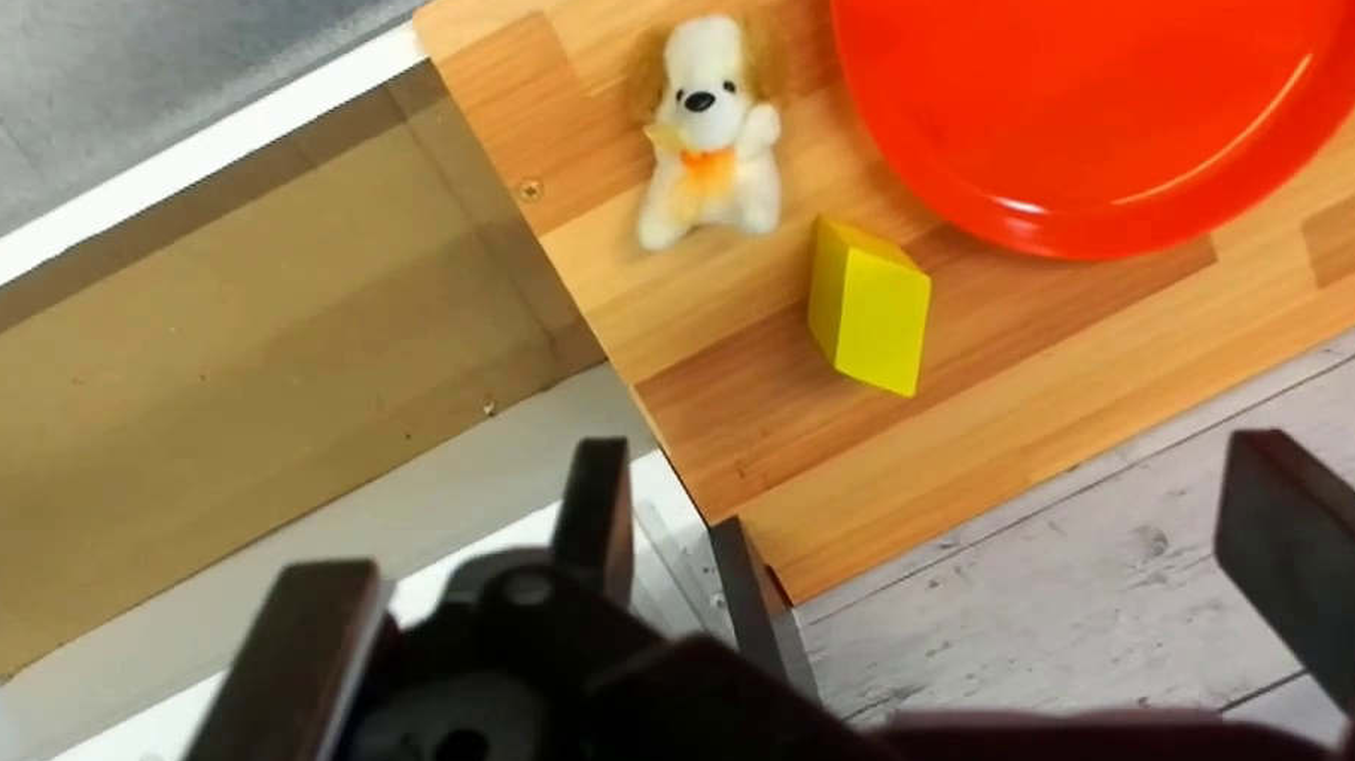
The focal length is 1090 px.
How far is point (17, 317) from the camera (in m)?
0.418
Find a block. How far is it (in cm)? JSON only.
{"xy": [868, 309], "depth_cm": 30.1}
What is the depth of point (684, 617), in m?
0.398
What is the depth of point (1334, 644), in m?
0.128
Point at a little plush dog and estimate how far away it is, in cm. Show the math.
Location: (703, 63)
Edges: (703, 19), (711, 223)
Size in the image = sqrt((711 - 703)**2 + (223 - 19)**2) = 204 px
True size ~ 5.8 cm
Distance = focal length * true size / size in the image = 1090 * 5.8 / 204 = 31.0 cm
